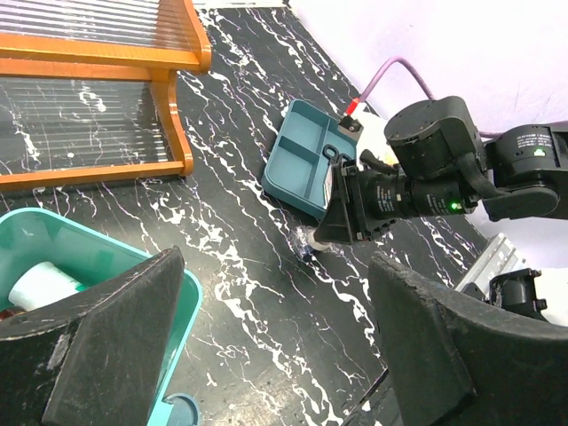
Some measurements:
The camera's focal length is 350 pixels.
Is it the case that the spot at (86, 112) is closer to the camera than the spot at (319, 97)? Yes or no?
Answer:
Yes
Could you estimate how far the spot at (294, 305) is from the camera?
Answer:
The spot at (294, 305) appears at a camera distance of 44.9 centimetres.
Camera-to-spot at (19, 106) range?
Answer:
The distance between the lens and the spot at (19, 106) is 42.2 centimetres.
